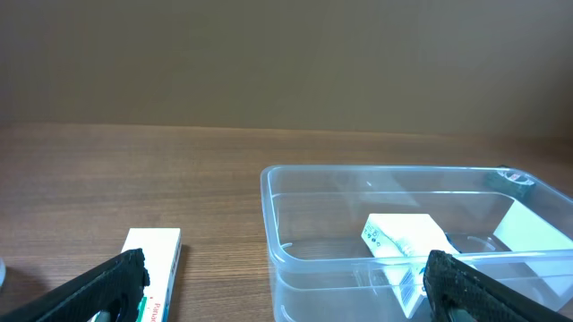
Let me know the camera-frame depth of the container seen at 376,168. 0.316 metres
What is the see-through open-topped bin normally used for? Storing or holding items
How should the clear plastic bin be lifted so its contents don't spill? Keep it level
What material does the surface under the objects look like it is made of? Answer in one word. Wood
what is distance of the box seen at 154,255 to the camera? 0.276 metres
